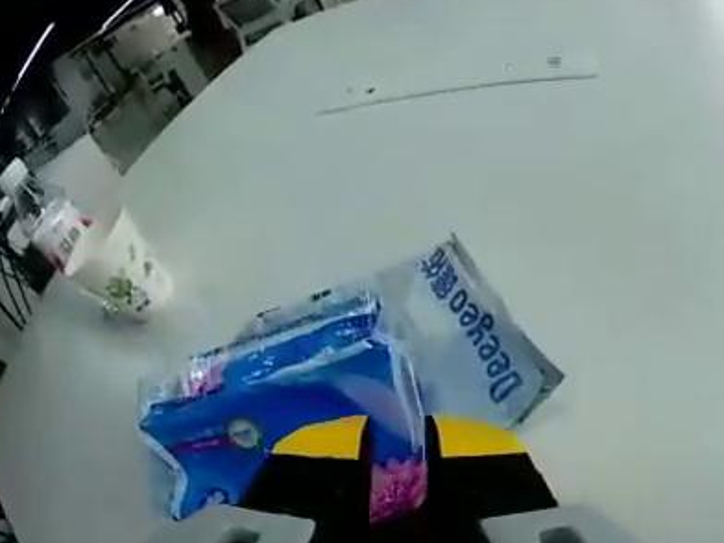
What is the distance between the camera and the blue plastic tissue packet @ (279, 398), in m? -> The distance from the camera to the blue plastic tissue packet @ (279, 398) is 0.16 meters.
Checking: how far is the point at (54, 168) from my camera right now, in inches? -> The point at (54, 168) has a depth from the camera of 57 inches.
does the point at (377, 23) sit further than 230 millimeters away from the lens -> Yes
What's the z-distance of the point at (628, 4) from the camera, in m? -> From where the picture was taken, the point at (628, 4) is about 0.34 meters away.
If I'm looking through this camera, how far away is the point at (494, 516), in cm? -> In this image, the depth of the point at (494, 516) is roughly 6 centimeters.
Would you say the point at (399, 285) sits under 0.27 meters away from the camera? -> Yes
